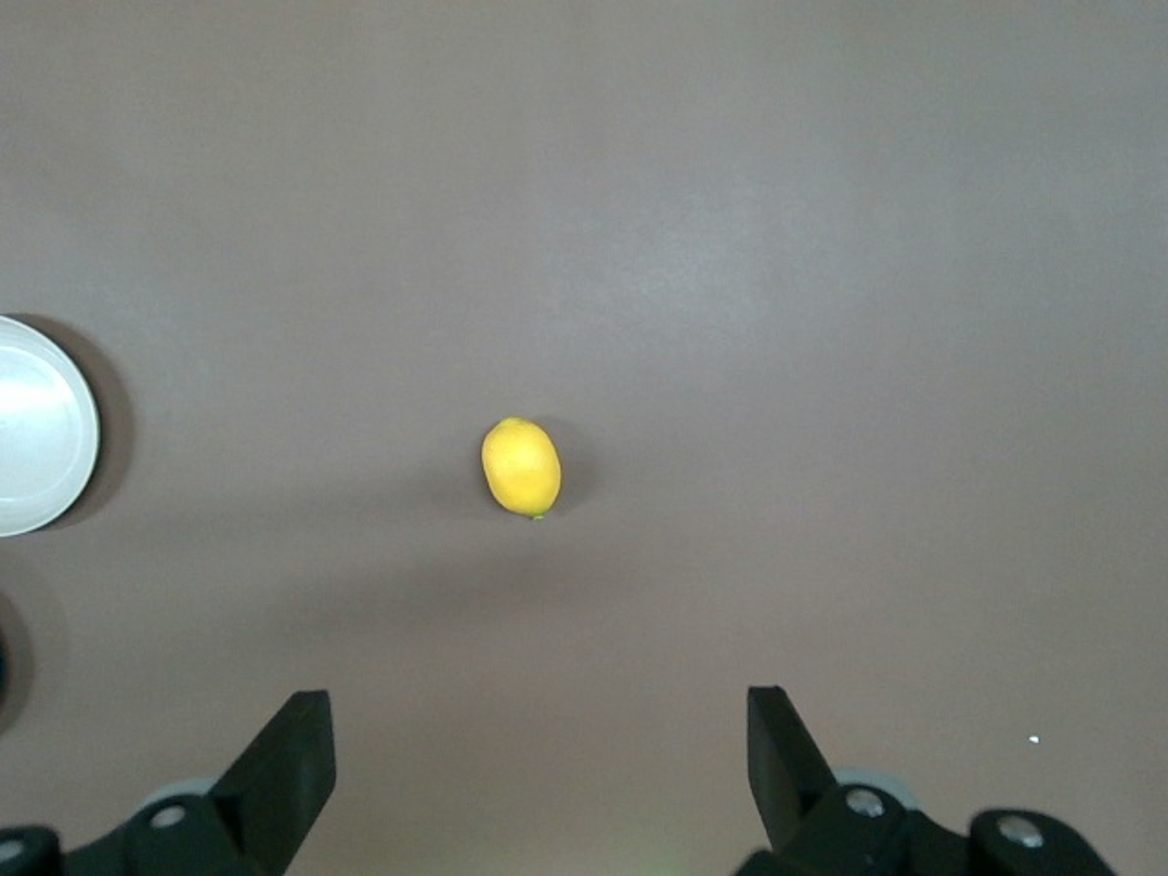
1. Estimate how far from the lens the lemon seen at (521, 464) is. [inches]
22.2
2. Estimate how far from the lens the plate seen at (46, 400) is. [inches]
24.1
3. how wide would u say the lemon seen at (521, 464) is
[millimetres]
62
